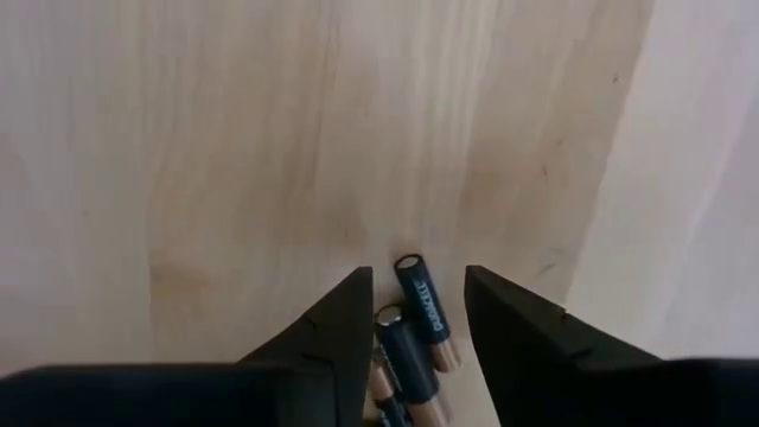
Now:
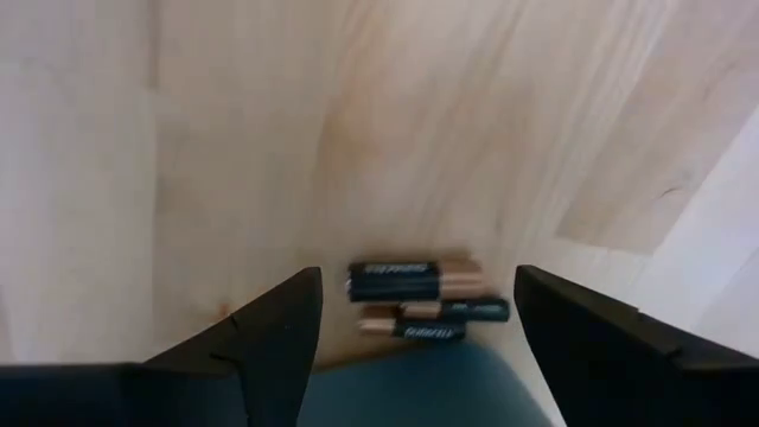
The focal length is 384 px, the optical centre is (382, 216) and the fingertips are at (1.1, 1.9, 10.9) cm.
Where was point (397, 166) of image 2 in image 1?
[240, 294]
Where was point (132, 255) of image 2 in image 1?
out of view
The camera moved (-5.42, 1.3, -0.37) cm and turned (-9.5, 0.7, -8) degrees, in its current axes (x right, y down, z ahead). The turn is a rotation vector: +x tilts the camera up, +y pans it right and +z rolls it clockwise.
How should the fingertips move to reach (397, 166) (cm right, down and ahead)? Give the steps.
In image 1: (240, 294)
Lens distortion: small
With the camera's turn undone = (240, 294) rotated by (9.5, -0.7, 8) degrees = (232, 209)
Parallax in x = 232 - 397 = -165 px
Pixels from centre = 232 - 382 = -150 px
Depth = (focal length × move right - pixels from centre × move ahead) / parallax = (384 × (-5.42) - (-150) × (-0.37)) / (-165) = (-2081.28 - 55.5) / (-165) = -2136.78 / (-165) = 13.0 cm
Right of the camera = (x - centre x) × depth / focal length = (397 - 382) × 13.0 / 384 = 0.5 cm
Down from the camera = (y - centre y) × depth / focal length = (166 - 216) × 13.0 / 384 = -1.7 cm
From the fingertips = (right, down, depth) - fingertips = (0.5, -1.7, 13.0) - (1.1, 1.9, 10.9) = (-0.6, -3.6, 2.1) cm
Between the fingers? no
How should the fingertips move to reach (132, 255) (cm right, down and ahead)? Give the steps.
In image 1: out of view, so can't triangulate
Depth ≈ 13.2 cm
Right of the camera = (x - centre x) × depth / focal length = (132 - 382) × 13.2 / 384 = -8.6 cm
Down from the camera = (y - centre y) × depth / focal length = (255 - 216) × 13.2 / 384 = 1.3 cm
From the fingertips = (right, down, depth) - fingertips = (-8.6, 1.3, 13.2) - (1.1, 1.9, 10.9) = (-9.7, -0.6, 2.3) cm
Between the fingers? no
